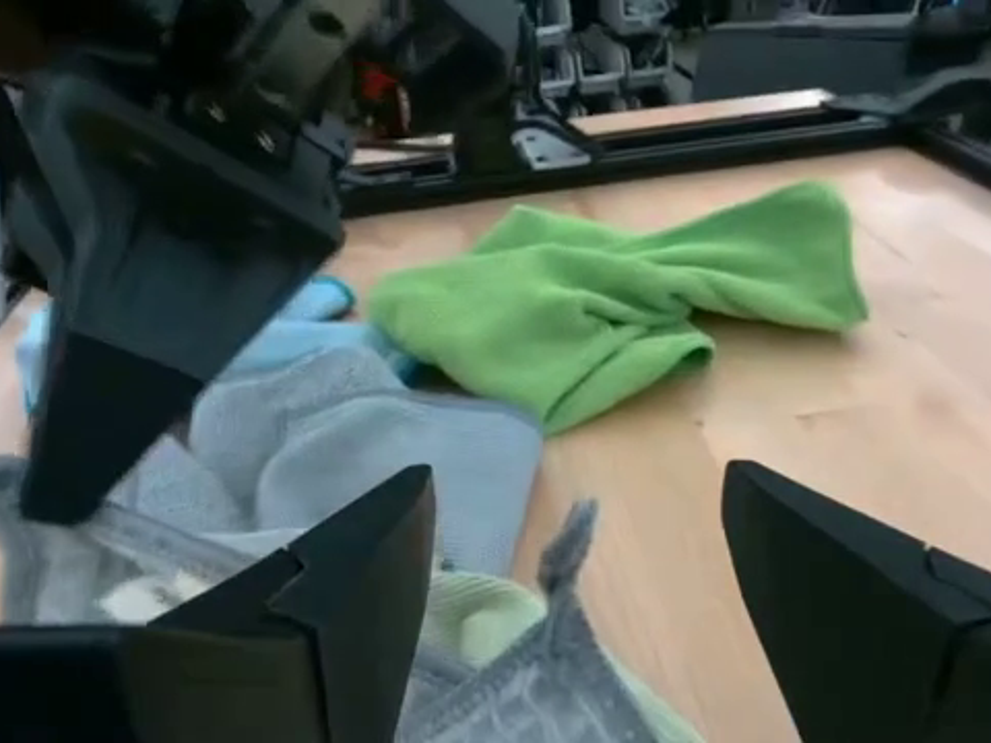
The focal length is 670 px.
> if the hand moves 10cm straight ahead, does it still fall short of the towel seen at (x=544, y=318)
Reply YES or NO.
YES.
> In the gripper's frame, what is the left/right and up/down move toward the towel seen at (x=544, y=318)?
0.5cm to the right, 3.9cm down.
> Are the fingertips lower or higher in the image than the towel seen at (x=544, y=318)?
Lower.
